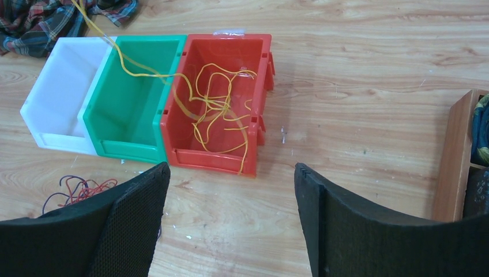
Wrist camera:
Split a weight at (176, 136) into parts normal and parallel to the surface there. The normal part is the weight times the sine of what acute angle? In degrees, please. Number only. 1
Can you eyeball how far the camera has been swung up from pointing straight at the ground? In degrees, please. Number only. 24
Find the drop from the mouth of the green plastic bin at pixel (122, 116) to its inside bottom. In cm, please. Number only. 8
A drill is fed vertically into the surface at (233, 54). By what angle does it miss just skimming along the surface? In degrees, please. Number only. 6
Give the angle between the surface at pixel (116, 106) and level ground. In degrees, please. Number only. 89
